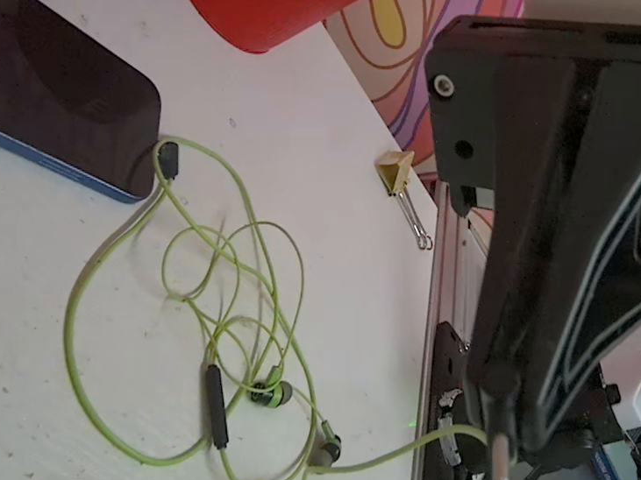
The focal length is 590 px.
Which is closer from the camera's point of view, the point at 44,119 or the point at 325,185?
the point at 44,119

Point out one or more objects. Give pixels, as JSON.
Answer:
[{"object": "earphone plug", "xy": [501, 459]}]

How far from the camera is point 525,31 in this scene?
0.149 meters

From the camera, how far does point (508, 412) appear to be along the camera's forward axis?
0.115 metres

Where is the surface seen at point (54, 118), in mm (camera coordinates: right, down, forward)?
(-110, -51, 290)

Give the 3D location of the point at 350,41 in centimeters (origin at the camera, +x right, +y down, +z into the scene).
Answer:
(3.5, -19.8, 62.3)

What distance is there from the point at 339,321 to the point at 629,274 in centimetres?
29.5

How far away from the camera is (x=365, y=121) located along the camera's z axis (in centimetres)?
56.7

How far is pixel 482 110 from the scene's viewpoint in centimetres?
15.6

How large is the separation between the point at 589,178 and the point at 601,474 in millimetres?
838

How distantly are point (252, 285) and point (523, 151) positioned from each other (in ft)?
0.845

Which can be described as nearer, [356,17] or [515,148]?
[515,148]

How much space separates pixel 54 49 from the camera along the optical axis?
0.987 ft

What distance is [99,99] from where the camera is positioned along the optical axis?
312 millimetres

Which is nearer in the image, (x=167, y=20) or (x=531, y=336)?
(x=531, y=336)

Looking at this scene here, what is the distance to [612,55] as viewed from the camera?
0.129 meters

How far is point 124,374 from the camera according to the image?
0.931 ft
